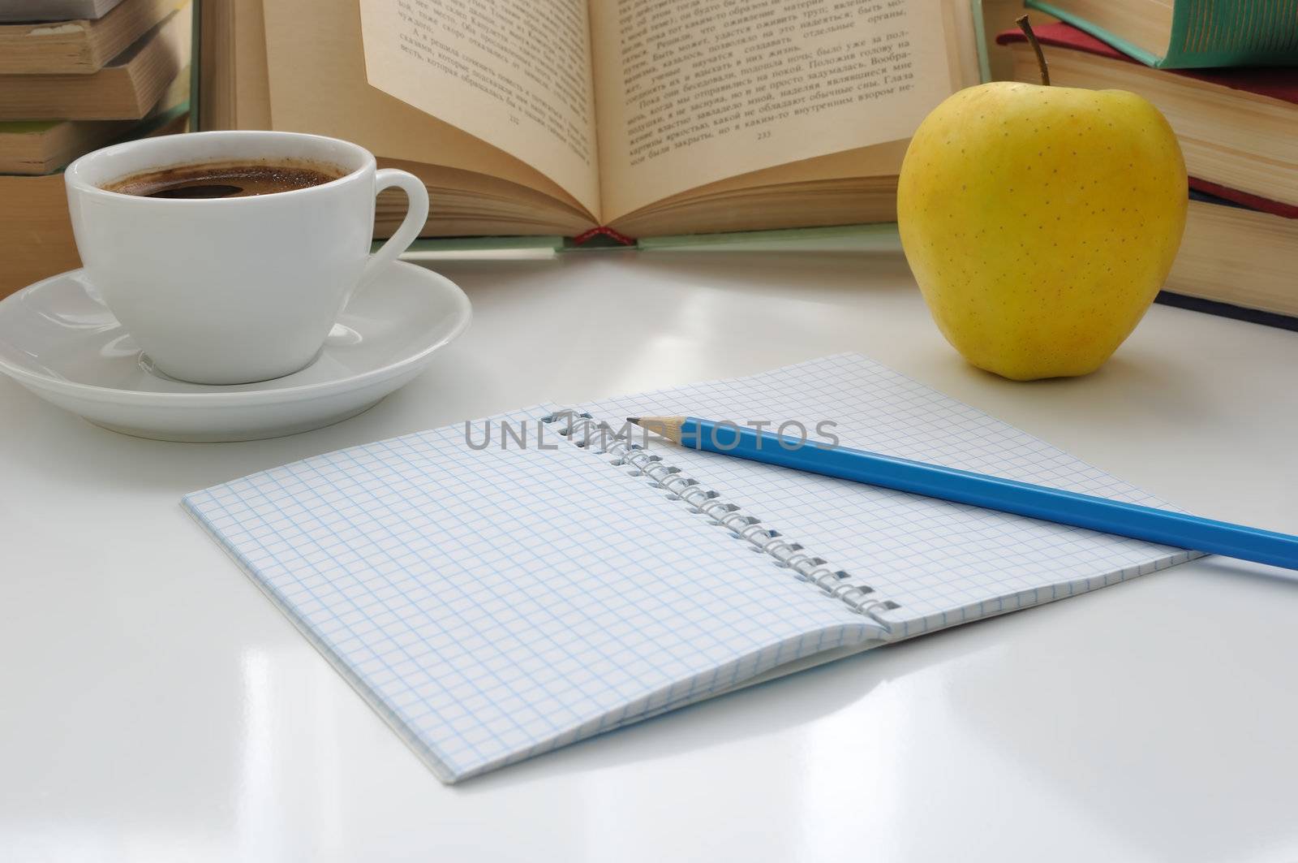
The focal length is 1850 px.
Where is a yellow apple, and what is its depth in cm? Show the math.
Pixel: (1040, 222)
Edges: (999, 373), (1079, 90)
Size in the image = sqrt((1079 - 999)^2 + (373 - 90)^2) = 294 px
True size ≈ 7.7 cm
Distance = focal length * true size / size in the image = 1850 * 7.7 / 294 = 48.5 cm
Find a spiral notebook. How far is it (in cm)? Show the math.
Pixel: (644, 558)
Edges: (263, 589), (1158, 503)
Size in the image = sqrt((1158 - 263)^2 + (589 - 503)^2) = 899 px
True size ≈ 19.8 cm
Distance = focal length * true size / size in the image = 1850 * 19.8 / 899 = 40.7 cm
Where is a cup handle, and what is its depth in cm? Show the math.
Pixel: (406, 224)
Edges: (365, 283), (410, 173)
Size in the image = sqrt((410 - 365)^2 + (283 - 173)^2) = 119 px
True size ≈ 3.3 cm
Distance = focal length * true size / size in the image = 1850 * 3.3 / 119 = 51.3 cm
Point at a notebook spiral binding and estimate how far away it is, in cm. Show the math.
Pixel: (720, 512)
Edges: (552, 413), (889, 624)
Size in the image = sqrt((889 - 552)^2 + (624 - 413)^2) = 398 px
True size ≈ 9.1 cm
Distance = focal length * true size / size in the image = 1850 * 9.1 / 398 = 42.3 cm
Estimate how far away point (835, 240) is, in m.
0.631
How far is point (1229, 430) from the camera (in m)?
0.477
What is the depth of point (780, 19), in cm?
59.7
